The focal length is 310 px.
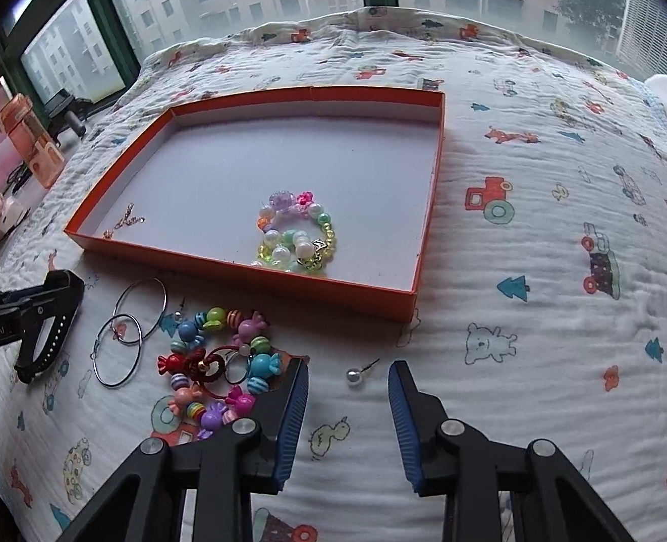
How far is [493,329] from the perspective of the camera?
13.6 centimetres

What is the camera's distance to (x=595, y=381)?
0.352 feet

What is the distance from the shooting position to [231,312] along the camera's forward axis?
0.154 m

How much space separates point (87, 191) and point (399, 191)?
0.382m

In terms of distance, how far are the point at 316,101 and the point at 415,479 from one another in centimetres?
28.7

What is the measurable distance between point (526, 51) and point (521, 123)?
0.821ft

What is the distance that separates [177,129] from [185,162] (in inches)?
3.83

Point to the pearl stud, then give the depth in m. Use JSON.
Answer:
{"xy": [355, 375], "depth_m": 0.132}

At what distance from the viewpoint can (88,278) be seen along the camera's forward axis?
0.206 metres

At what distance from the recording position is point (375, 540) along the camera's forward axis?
91 mm

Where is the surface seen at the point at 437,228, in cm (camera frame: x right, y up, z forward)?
(6.1, 2.5, 17.5)

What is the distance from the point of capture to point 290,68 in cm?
35.8

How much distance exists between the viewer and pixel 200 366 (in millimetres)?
134

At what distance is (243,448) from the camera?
0.068 meters

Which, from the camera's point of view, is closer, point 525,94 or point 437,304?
point 437,304

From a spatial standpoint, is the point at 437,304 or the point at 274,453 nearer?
the point at 274,453

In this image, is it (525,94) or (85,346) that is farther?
(525,94)

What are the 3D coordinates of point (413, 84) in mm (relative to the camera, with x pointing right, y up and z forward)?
(85, 204, 286)
